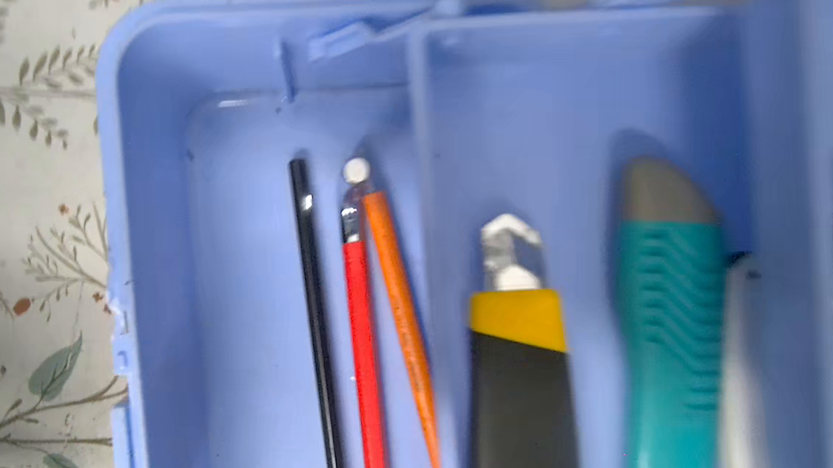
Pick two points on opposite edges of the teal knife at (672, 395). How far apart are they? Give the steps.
Physical size ≈ 2.7 cm
Endpoints: (629, 394), (718, 397)
Size in pixels = √((718 - 629)² + (397 - 394)²) = 89 px
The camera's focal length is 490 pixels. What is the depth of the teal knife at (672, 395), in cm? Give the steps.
Depth = focal length × physical size / size in pixels = 490 × 2.7 / 89 = 14.9 cm
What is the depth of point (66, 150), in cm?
22.3
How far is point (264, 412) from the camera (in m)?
0.23
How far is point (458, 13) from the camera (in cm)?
14.1
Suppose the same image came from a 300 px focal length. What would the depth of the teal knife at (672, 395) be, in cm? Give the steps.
Depth = focal length × physical size / size in pixels = 300 × 2.7 / 89 = 9.1 cm
